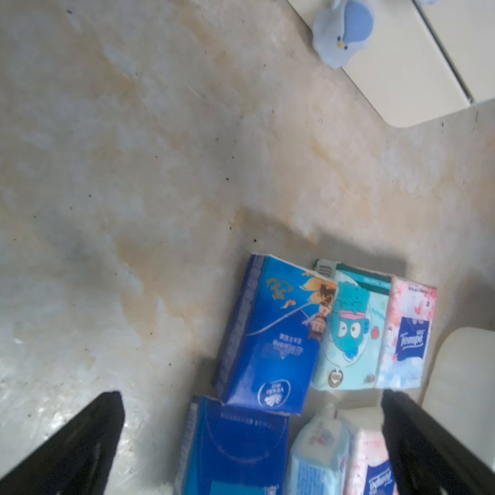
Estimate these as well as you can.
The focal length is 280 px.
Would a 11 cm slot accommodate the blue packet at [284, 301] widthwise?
Yes
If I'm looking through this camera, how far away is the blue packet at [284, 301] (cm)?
14.6 cm
